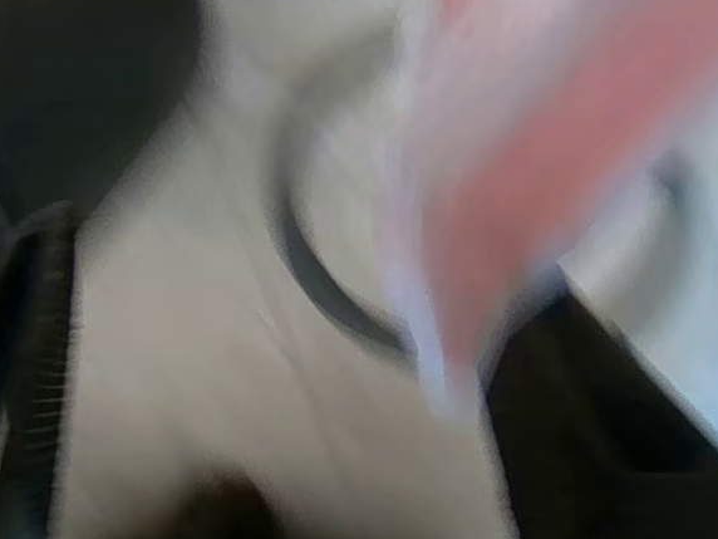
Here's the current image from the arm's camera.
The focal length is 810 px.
Answer this for the image: the surface at (116, 19) closer to the camera than the surface at (97, 348)?
(A) No
(B) Yes
(B)

Answer this for the image: the surface at (375, 474) closer to the camera than the surface at (230, 236)?
(A) No
(B) Yes
(A)

Answer this for the image: the surface at (111, 47) closer to the camera than the surface at (198, 347)?
(A) No
(B) Yes
(B)

